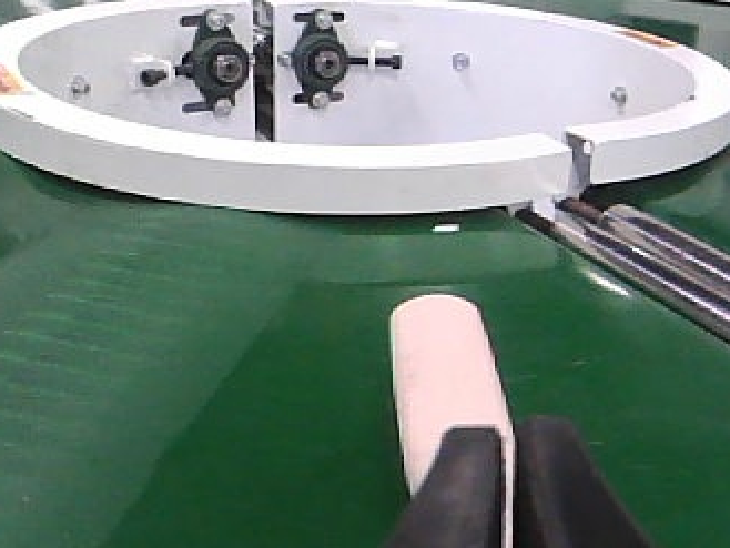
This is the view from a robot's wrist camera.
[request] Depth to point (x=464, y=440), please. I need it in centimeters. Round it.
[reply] 12 centimeters
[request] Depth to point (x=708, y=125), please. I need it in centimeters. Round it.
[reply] 79 centimeters
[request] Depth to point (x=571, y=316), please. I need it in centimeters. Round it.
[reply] 57 centimeters
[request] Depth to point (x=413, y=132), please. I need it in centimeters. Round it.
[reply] 122 centimeters
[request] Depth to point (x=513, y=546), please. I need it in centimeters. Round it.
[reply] 11 centimeters
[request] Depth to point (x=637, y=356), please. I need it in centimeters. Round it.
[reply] 53 centimeters
